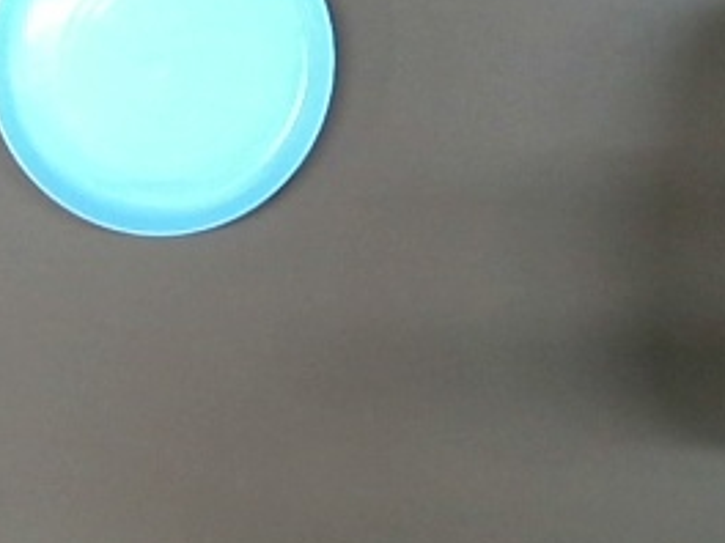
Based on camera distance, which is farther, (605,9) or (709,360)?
(709,360)

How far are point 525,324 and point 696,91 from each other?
15.5 cm

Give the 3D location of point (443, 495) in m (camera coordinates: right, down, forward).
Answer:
(0.044, 0.129, 0.636)

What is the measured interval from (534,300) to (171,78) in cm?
23.7

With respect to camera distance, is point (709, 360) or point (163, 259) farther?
point (709, 360)

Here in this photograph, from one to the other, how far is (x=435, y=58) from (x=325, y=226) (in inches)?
4.27

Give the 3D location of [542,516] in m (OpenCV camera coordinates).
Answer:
(0.101, 0.142, 0.645)

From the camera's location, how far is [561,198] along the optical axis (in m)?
0.61

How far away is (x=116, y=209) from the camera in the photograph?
1.872ft

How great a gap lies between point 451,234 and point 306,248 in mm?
81

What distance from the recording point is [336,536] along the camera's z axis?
63.2cm

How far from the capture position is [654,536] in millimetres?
656

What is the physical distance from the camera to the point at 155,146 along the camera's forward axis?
57.2cm

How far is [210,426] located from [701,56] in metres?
0.34

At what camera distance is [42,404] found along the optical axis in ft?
1.95

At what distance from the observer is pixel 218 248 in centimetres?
59.2

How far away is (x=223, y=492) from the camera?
61.9 cm

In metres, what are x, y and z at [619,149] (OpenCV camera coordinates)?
(0.137, -0.067, 0.610)

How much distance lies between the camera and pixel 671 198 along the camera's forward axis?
61.9 centimetres

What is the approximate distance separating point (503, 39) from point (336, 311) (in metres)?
0.17
